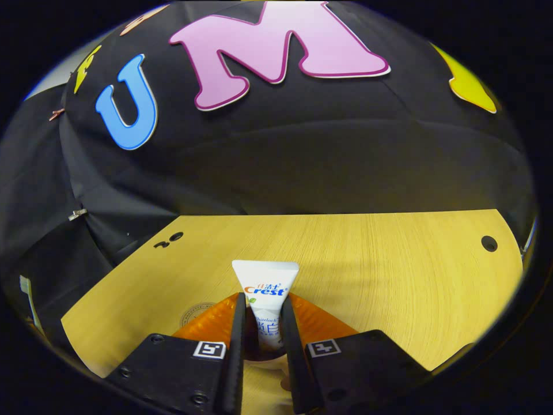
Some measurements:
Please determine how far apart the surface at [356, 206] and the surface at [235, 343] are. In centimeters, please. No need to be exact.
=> 39
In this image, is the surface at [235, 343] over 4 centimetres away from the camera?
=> yes
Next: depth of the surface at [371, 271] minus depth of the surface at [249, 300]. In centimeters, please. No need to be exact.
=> 14
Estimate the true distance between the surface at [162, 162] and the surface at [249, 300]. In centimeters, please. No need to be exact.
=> 51
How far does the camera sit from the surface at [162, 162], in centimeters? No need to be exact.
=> 45
